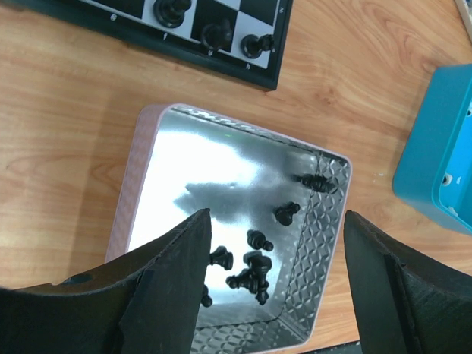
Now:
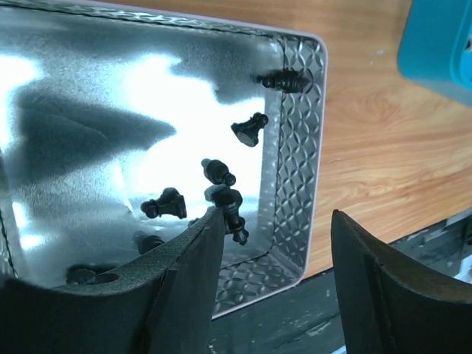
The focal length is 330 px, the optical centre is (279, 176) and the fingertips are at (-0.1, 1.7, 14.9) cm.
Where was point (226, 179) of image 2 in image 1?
[266, 245]
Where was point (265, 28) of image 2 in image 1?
[311, 146]
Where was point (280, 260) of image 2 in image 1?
[288, 325]
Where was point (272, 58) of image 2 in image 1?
[309, 166]
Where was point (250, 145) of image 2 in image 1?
[285, 224]
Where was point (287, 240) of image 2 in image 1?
[297, 308]
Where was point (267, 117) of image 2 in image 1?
[299, 206]
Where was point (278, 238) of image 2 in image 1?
[288, 306]
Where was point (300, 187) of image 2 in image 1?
[316, 263]
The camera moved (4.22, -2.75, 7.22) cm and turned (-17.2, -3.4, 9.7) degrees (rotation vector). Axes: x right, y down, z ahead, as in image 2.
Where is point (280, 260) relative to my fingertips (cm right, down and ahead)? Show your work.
Match in image 1: (288, 325)
Lens distortion: small
Without the rotation = (288, 325) rotated by (17.2, 3.4, -9.7) degrees = (321, 213)
Shift in y = 213 - 260 = -47 px
Pixels from centre = 213 - 176 = 37 px
Depth = (focal length · move down - pixels from centre · move ahead) / shift = (330 · (-2.75) - 37 · 7.22) / (-47) = (-907.5 - 267.14) / (-47) = -1174.64 / (-47) = 25.0 cm
Right of the camera = (x - centre x) · depth / focal length = (280 - 279) · 25.0 / 330 = 0.1 cm
Down from the camera = (y - centre y) · depth / focal length = (260 - 176) · 25.0 / 330 = 6.4 cm
From the fingertips = (right, down, depth) - fingertips = (0.1, 6.4, 25.0) - (-0.1, 1.7, 14.9) = (0.2, 4.7, 10.1) cm
Between the fingers? no
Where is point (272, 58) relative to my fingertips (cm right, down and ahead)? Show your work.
Match in image 1: (309, 166)
Lens distortion: small
Without the rotation = (309, 166) rotated by (17.2, 3.4, -9.7) degrees = (320, 56)
Shift in x = 320 - 272 = 48 px
Pixels from centre = 320 - 279 = 41 px
Depth = (focal length · move right - pixels from centre · move ahead) / shift = (330 · 4.22 - 41 · 7.22) / 48 = (1392.6 - 296.02) / 48 = 1096.58 / 48 = 22.8 cm
Right of the camera = (x - centre x) · depth / focal length = (272 - 279) · 22.8 / 330 = -0.5 cm
Down from the camera = (y - centre y) · depth / focal length = (58 - 176) · 22.8 / 330 = -8.2 cm
From the fingertips = (right, down, depth) - fingertips = (-0.5, -8.2, 22.8) - (-0.1, 1.7, 14.9) = (-0.4, -9.9, 7.9) cm
Between the fingers? no
